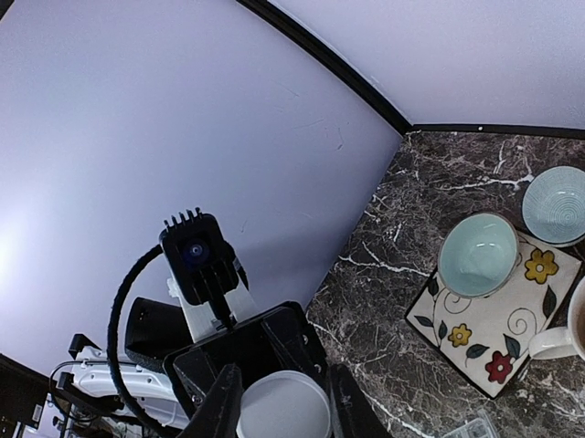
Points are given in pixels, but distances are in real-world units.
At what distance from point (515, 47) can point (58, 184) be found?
0.82 metres

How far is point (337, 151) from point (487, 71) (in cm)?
38.4

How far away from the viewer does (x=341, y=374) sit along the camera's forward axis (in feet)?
0.27

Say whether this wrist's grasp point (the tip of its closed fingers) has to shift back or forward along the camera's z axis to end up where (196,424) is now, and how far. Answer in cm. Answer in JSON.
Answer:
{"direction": "back", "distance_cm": 3.4}

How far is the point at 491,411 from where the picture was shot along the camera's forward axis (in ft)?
0.93

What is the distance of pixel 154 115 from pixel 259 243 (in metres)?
0.35

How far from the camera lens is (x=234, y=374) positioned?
0.281 feet

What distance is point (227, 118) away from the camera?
0.61 m

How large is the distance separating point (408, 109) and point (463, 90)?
199mm

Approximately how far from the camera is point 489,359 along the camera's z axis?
316 mm

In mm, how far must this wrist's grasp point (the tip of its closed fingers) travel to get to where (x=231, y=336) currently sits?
91

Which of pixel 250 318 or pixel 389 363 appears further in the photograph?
pixel 389 363

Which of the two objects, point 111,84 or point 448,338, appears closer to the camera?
point 448,338

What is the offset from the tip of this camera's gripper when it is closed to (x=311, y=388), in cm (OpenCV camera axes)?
(0.8, -0.2, -1.0)

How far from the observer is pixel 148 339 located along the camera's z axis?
0.23 meters

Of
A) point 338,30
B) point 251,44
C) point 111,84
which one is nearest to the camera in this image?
point 111,84

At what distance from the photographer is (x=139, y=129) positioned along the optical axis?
0.55 m

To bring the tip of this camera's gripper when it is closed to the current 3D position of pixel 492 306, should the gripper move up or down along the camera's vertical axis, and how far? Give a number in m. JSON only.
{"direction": "down", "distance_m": 0.066}

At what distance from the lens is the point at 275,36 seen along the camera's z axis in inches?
23.76

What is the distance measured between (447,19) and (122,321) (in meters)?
0.83

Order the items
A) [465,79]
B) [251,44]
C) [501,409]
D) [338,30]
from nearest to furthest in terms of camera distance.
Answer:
1. [501,409]
2. [465,79]
3. [338,30]
4. [251,44]

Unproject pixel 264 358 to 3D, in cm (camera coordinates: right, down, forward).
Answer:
(-1.2, 8.6, 18.1)

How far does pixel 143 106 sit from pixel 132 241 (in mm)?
273

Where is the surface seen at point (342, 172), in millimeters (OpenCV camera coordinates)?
(137, -112, 723)

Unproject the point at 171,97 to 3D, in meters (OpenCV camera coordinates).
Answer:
(-0.223, -0.243, 0.561)

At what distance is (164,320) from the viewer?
247 millimetres

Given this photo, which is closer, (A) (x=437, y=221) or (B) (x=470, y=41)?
(B) (x=470, y=41)
